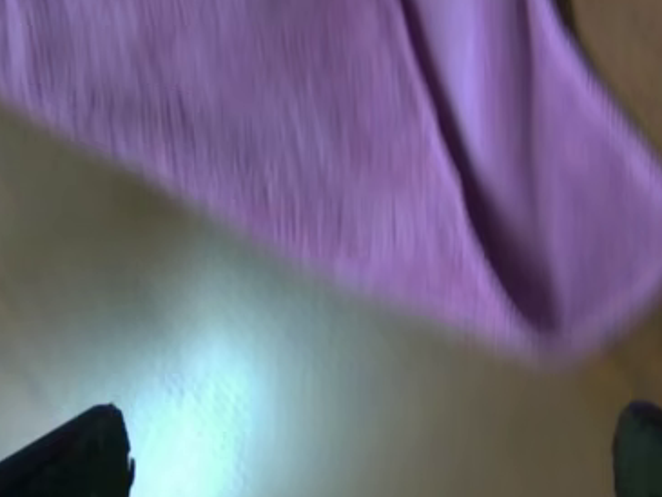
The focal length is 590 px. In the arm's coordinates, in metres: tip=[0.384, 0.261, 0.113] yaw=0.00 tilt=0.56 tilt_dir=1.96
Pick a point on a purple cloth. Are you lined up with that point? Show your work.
Purple cloth: pixel (314, 60)
Spot straight below the gripper: (441, 358)
Error right in the image ≈ -0.049 m
Error up in the image ≈ 0.114 m
Image right, in the arm's axes = (cos(yaw), sin(yaw)) = (cos(0.00), sin(0.00)) = (1.000, 0.000)
Image up, in the arm's axes = (-sin(yaw), cos(yaw)) = (0.000, 1.000)
Move = error right · image right + error up · image up = -0.049 · (1.000, 0.000) + 0.114 · (0.000, 1.000) = (-0.049, 0.114) m
New position = tip + move = (0.384, 0.261) + (-0.049, 0.114) = (0.335, 0.375) m
Length of the move = √((-0.049)² + 0.114²) = 0.124 m
Lined up (within 0.02 m)? 0.124 ≥ 0.02, so no
